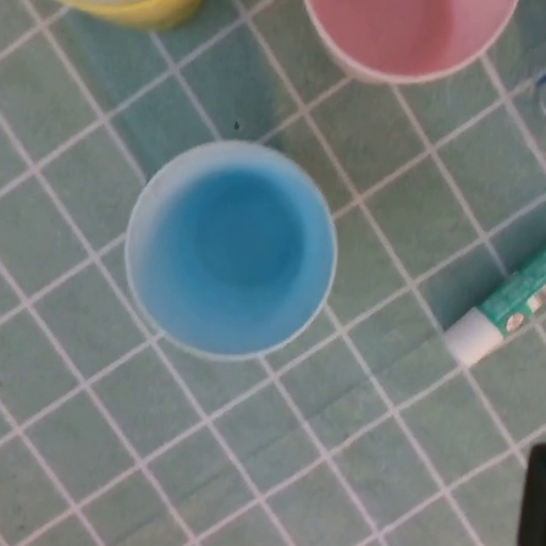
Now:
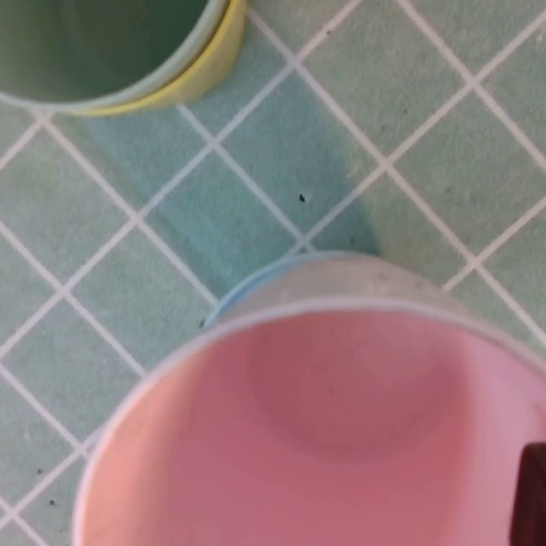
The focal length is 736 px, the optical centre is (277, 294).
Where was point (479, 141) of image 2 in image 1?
[375, 105]
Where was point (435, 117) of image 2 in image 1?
[345, 81]
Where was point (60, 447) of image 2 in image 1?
[10, 299]
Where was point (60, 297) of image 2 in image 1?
[31, 174]
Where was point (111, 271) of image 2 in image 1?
[76, 159]
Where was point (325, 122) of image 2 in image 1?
[263, 70]
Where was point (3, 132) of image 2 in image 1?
[6, 32]
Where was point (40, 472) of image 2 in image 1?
out of view
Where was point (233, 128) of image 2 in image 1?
[191, 62]
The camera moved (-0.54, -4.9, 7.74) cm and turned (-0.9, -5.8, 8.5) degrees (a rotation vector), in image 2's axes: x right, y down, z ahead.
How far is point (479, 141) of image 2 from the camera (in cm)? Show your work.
In image 1: (375, 105)
Lens distortion: small
With the camera's turn undone = (375, 105) rotated by (0.9, 5.8, -8.5) degrees = (422, 71)
Parallax in y = 71 - 141 = -70 px
Pixels from centre = 71 - 294 = -223 px
Depth = (focal length × move down - pixels from centre × move ahead) / parallax = (736 × (-4.9) - (-223) × 7.74) / (-70) = (-3606.4 - (-1726.02)) / (-70) = -1880.38 / (-70) = 26.9 cm
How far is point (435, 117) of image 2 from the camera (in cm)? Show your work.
In image 1: (345, 81)
Lens distortion: small
With the camera's turn undone = (345, 81) rotated by (0.9, 5.8, -8.5) degrees = (387, 52)
Parallax in y = 52 - 117 = -65 px
Pixels from centre = 52 - 294 = -242 px
Depth = (focal length × move down - pixels from centre × move ahead) / parallax = (736 × (-4.9) - (-242) × 7.74) / (-65) = (-3606.4 - (-1873.08)) / (-65) = -1733.32 / (-65) = 26.7 cm
